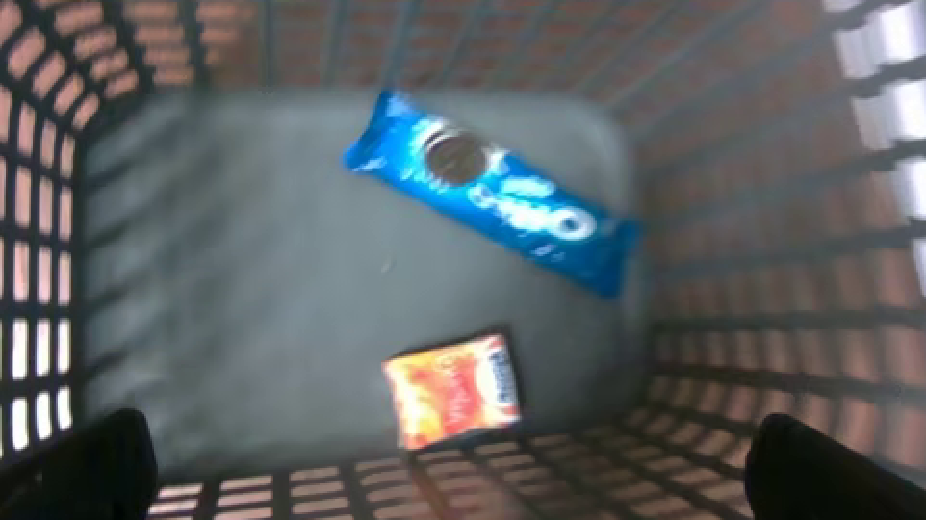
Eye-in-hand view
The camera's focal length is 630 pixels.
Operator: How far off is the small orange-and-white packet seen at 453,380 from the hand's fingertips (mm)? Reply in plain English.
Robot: Straight-line range from the fingertips to the small orange-and-white packet seen at 453,380: 280 mm.
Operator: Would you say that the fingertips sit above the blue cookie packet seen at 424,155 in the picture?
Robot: No.
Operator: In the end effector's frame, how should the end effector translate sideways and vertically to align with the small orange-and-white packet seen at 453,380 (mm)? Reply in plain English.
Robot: Aligning the claw with the small orange-and-white packet seen at 453,380 in gripper coordinates takes 4 mm right and 172 mm down.
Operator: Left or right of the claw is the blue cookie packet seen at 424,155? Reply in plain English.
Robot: For alignment with the blue cookie packet seen at 424,155, the direction of travel is left.
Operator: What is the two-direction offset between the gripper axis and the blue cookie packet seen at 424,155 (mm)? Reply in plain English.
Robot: To line the gripper up with the blue cookie packet seen at 424,155 in its own frame, it should move 15 mm left and 62 mm down.
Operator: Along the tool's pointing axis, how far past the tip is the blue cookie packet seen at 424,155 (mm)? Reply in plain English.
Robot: Only counting the approach direction, the blue cookie packet seen at 424,155 is forward of the fingertip plane by 304 mm.
